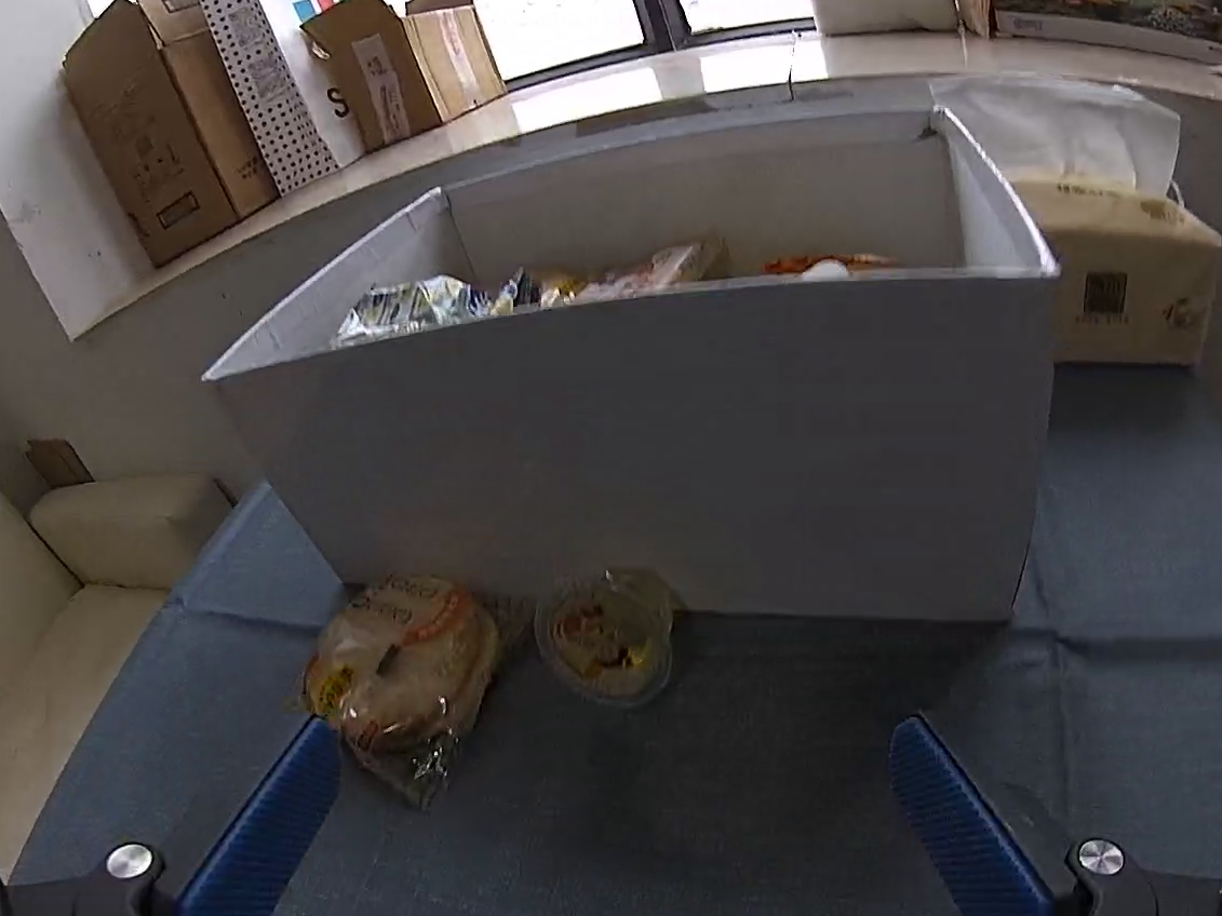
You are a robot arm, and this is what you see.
Q: What's the depth to the yellowish cup-like pack at column 609, row 637?
A. 67.1 cm
B. 122.6 cm
C. 20.1 cm
D. 36.8 cm
A: C.
Q: Estimate the yellowish cup-like pack at column 609, row 637's real width, not how big it looks in the image.
A. 9.7 cm
B. 0.9 cm
C. 2.0 cm
D. 4.4 cm
A: D.
Q: depth of the wrapper at column 404, row 664
A. 45.3 cm
B. 91.3 cm
C. 22.5 cm
D. 184.0 cm
A: C.
Q: how far is the wrapper at column 404, row 664 from the yellowish cup-like pack at column 609, row 637 in real life
A. 4.6 cm
B. 7.8 cm
A: B.
